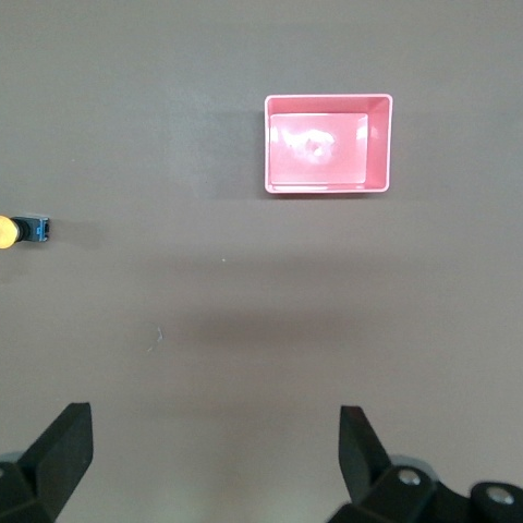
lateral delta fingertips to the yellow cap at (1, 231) 27.4 cm left
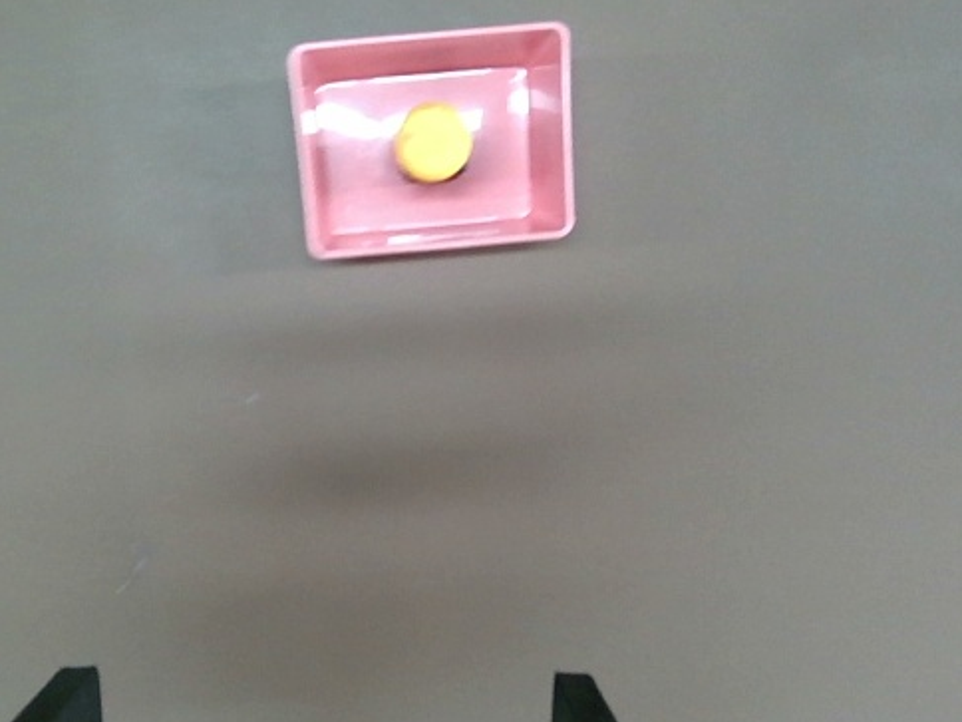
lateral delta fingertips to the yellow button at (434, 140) 3.9 cm right
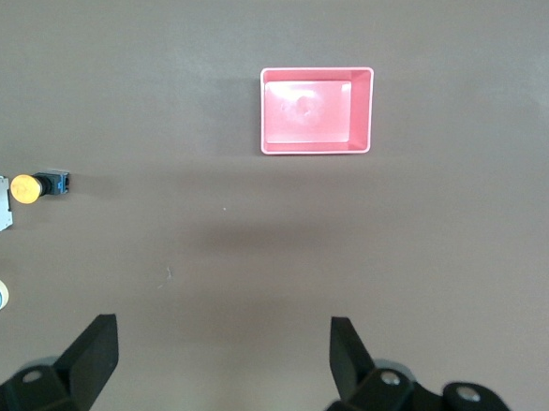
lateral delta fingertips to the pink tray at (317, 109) 11.0 cm right
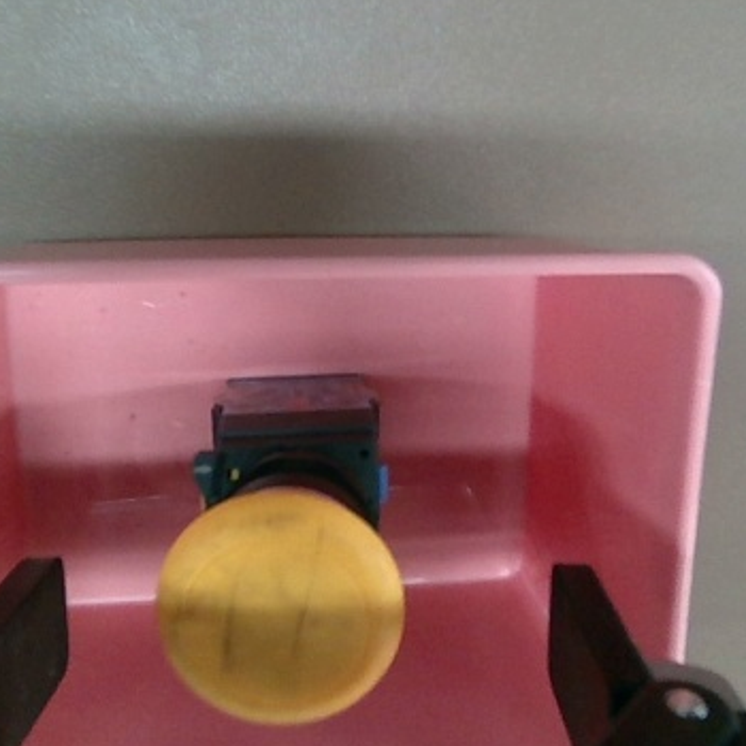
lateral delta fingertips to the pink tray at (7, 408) 7.2 cm left
